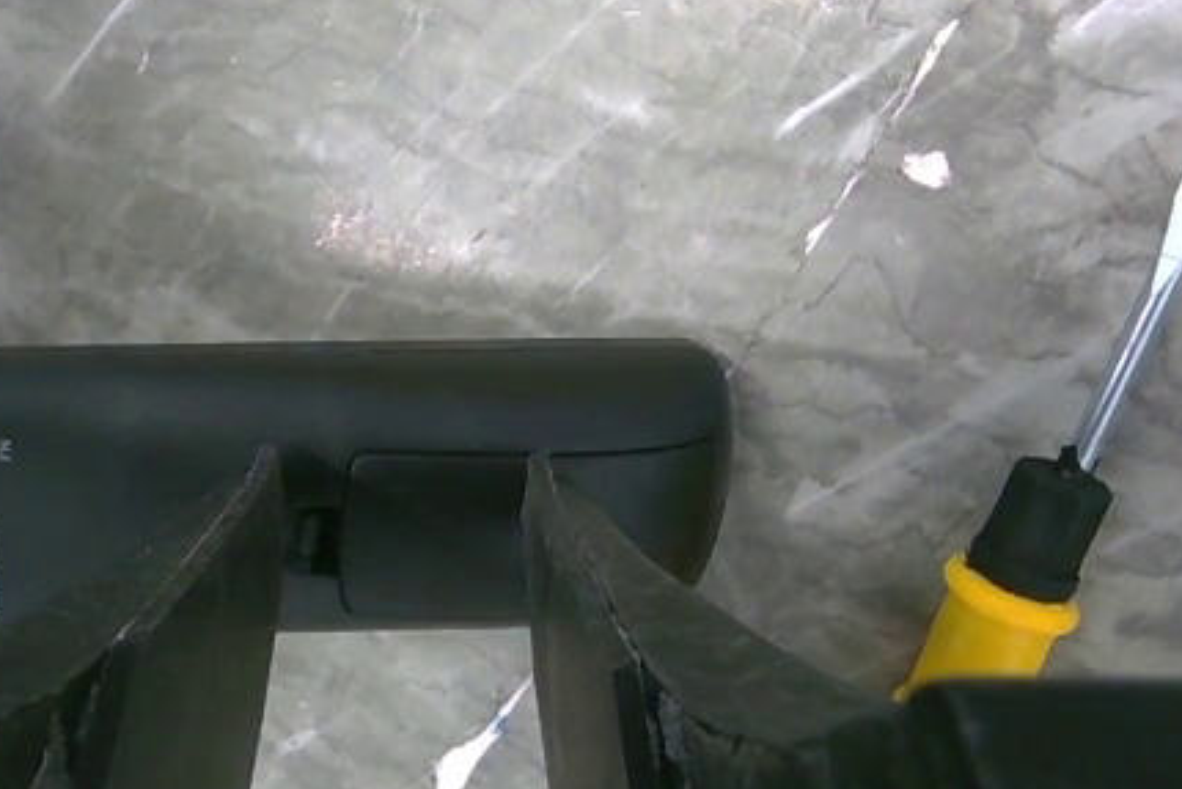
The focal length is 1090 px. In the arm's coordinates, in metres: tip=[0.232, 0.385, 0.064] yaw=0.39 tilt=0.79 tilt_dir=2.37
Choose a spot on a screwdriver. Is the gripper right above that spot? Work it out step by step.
Screwdriver: at (1010, 606)
Going straight down, the gripper lands at: (420, 476)
Offset right in the image ≈ 0.081 m
Offset up in the image ≈ -0.019 m
Image right, in the arm's axes = (cos(yaw), sin(yaw)) = (cos(0.39), sin(0.39)) = (0.925, 0.380)
Image up, in the arm's axes = (-sin(yaw), cos(yaw)) = (-0.380, 0.925)
Move = offset right · image right + offset up · image up = 0.081 · (0.925, 0.380) + (-0.019) · (-0.380, 0.925) = (0.082, 0.013) m
Target = tip + move = (0.232, 0.385) + (0.082, 0.013) = (0.314, 0.398) m
Length of the move = √(0.082² + 0.013²) = 0.083 m
Lined up (within 0.02 m)? 0.083 ≥ 0.02, so no
